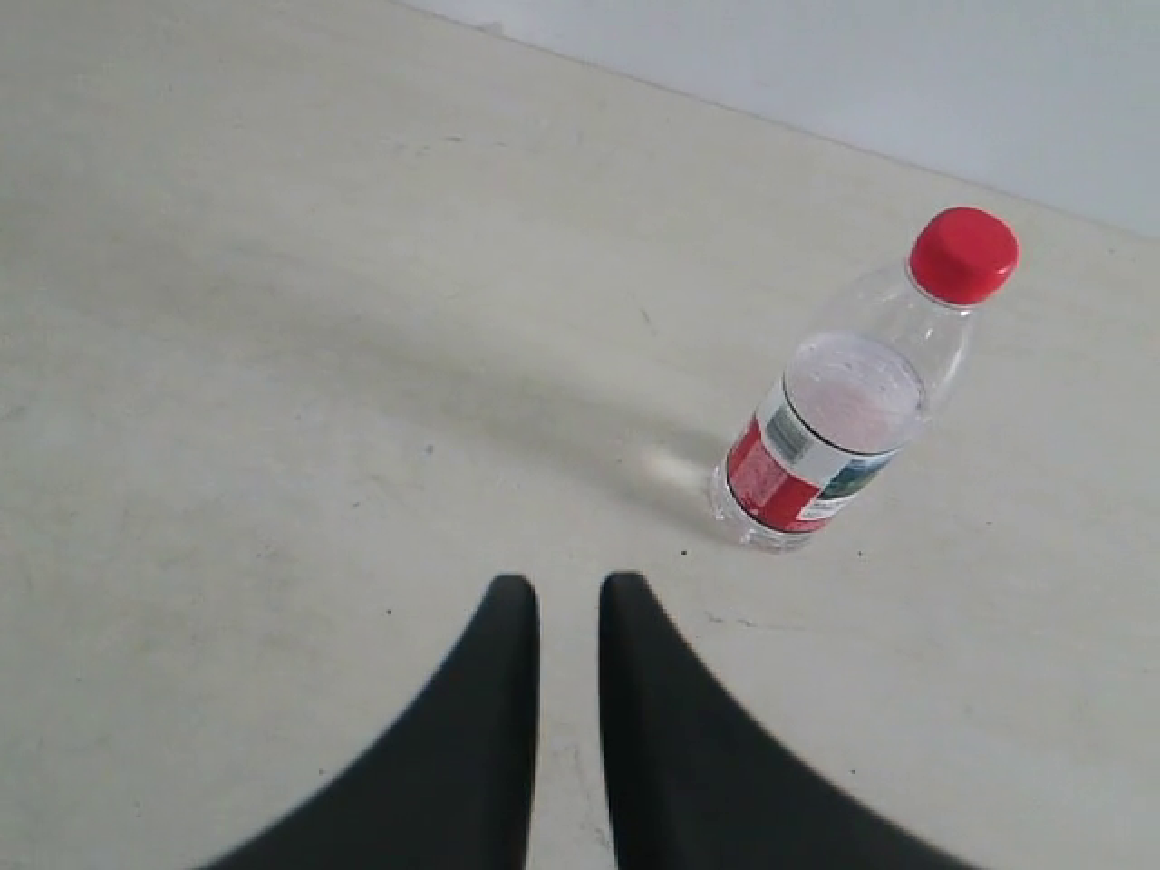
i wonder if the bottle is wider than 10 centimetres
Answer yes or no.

No.

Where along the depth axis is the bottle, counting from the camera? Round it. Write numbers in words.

Thirty-six centimetres.

